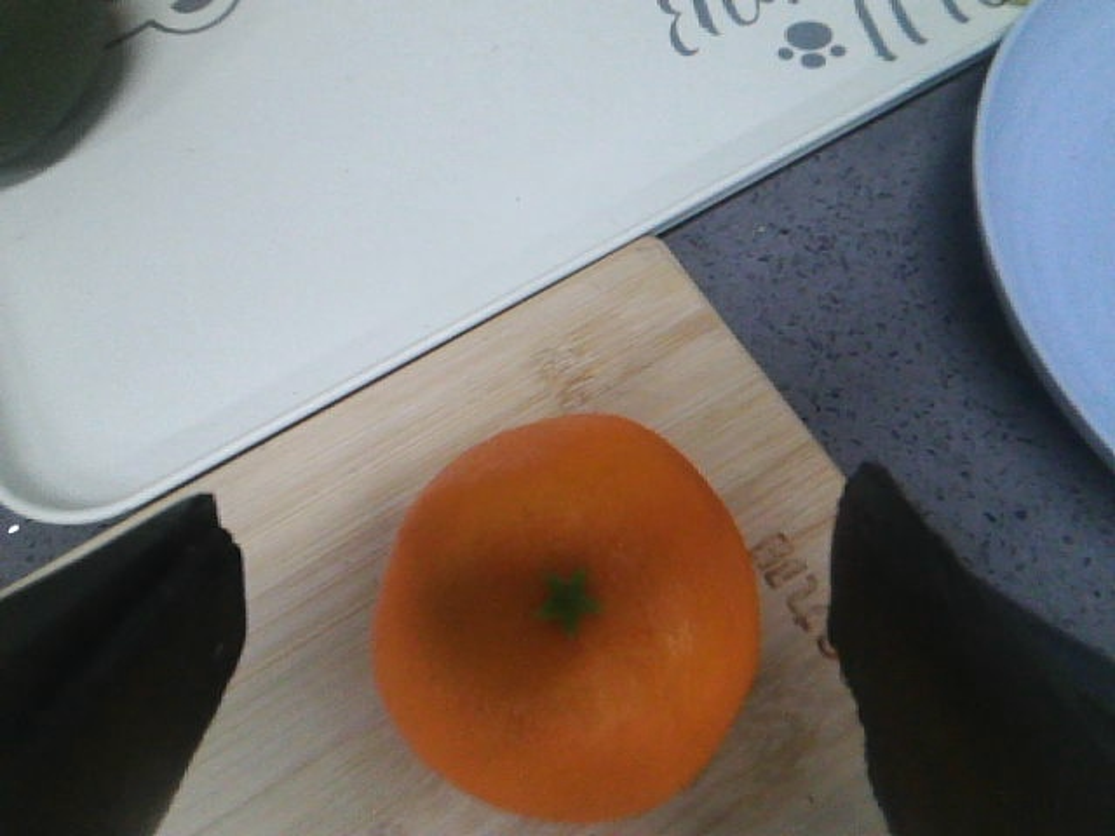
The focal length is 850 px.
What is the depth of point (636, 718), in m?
0.138
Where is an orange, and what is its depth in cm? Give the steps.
Position in the image: (567, 617)
Opposite edges: (479, 797), (659, 437)
Apparent size = √((659 - 479)² + (797 - 437)²) = 402 px
Physical size ≈ 7.1 cm
Distance = focal length · physical size / apparent size = 850 · 7.1 / 402 = 15.0 cm
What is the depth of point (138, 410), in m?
0.239
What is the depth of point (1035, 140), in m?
0.243
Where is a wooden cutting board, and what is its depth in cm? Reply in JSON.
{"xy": [304, 756], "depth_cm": 19.0}
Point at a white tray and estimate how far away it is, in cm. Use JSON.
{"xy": [297, 192], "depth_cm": 26.6}
